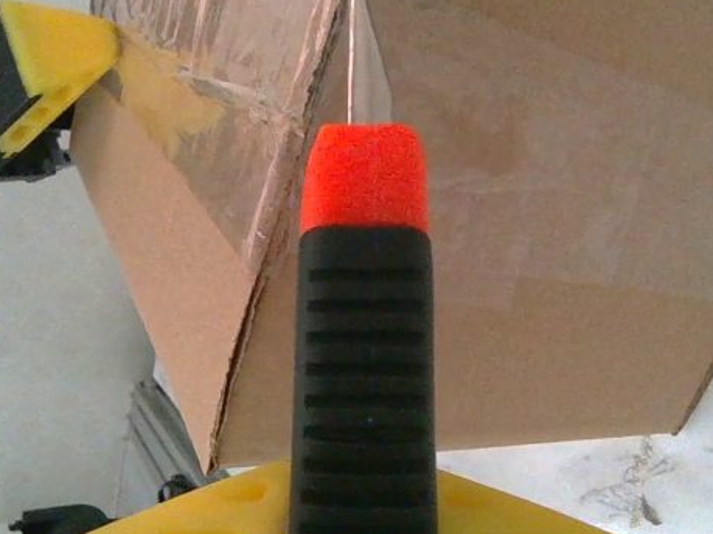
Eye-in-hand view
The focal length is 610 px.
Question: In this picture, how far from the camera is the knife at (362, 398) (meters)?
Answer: 0.063m

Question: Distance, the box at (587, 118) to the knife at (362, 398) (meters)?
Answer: 0.099m

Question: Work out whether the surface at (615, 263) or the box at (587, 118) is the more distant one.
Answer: the surface at (615, 263)

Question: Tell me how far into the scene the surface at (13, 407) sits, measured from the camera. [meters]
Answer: 0.700m

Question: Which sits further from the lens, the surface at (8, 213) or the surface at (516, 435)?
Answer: the surface at (8, 213)

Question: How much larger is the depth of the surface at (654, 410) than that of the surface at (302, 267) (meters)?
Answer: 0.124m

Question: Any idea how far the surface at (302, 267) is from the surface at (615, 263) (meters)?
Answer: 0.115m

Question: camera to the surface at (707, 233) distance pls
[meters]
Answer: 0.171m

